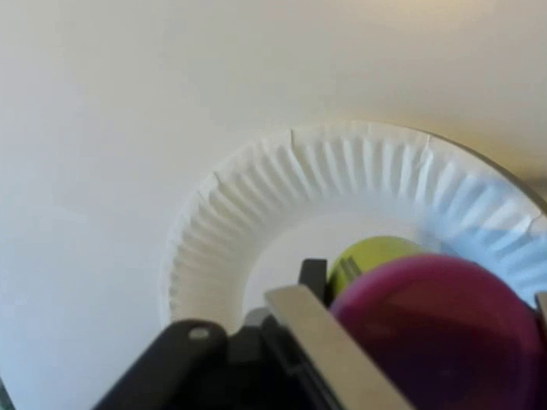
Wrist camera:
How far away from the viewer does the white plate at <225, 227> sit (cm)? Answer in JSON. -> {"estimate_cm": 29.4}
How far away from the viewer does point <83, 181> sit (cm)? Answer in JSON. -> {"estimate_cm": 35.2}
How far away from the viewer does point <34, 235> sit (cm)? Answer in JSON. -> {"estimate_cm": 39.0}
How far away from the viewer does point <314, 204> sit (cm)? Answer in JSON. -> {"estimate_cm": 27.5}
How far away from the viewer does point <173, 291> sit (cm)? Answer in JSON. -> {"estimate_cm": 31.4}
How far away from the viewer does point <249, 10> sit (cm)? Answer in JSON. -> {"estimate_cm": 26.6}
